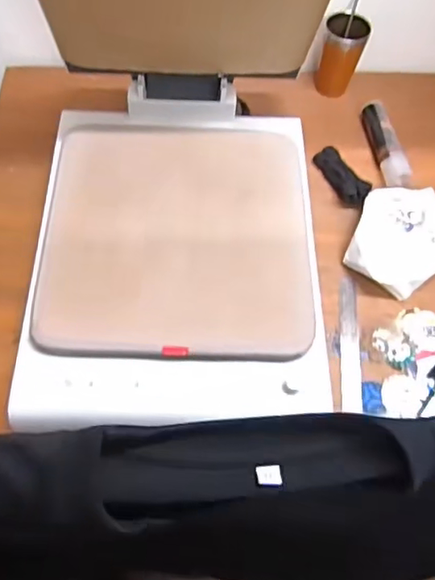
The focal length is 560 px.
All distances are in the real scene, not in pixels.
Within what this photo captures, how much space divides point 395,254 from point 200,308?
33.5cm

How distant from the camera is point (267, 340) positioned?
2.556ft

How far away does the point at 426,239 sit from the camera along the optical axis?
3.195ft

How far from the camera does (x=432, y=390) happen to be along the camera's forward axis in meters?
0.852

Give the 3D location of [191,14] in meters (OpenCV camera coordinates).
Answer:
(-0.038, -0.403, 0.790)

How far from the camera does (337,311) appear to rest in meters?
0.906

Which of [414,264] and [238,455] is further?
[414,264]

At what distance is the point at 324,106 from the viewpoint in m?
1.160

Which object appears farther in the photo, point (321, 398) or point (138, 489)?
point (321, 398)

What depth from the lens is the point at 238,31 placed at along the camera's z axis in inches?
32.62

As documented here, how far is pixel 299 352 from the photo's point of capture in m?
0.774

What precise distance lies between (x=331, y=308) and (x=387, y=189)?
264 millimetres

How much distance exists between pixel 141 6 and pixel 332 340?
0.571 m

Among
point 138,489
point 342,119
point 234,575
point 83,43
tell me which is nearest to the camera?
point 138,489

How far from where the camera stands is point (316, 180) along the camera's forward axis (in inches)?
40.20

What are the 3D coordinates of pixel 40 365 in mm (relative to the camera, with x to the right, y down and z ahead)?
(-237, 99, 751)

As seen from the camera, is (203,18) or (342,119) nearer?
(203,18)

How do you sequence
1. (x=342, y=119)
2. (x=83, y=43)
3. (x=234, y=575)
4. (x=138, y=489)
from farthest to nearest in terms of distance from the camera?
(x=342, y=119) > (x=83, y=43) > (x=234, y=575) > (x=138, y=489)

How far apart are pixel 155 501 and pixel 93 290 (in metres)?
0.531

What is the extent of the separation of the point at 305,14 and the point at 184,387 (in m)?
0.552

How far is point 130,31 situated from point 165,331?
0.451 metres

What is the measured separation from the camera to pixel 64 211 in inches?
32.36

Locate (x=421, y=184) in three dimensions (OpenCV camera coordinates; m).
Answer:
(0.391, -0.204, 1.079)
